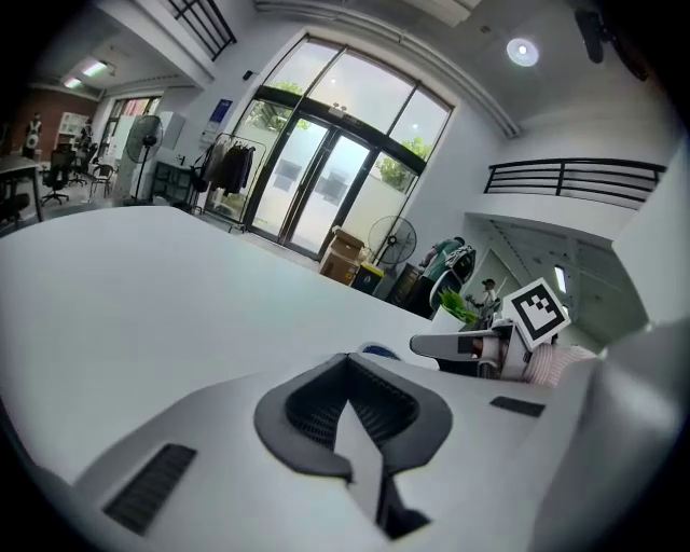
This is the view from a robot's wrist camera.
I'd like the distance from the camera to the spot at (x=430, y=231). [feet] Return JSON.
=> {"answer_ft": 9.3}
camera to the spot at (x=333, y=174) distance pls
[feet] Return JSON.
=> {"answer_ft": 8.6}
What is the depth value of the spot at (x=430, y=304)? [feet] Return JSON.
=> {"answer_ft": 5.4}
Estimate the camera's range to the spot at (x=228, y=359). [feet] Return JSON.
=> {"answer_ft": 0.5}
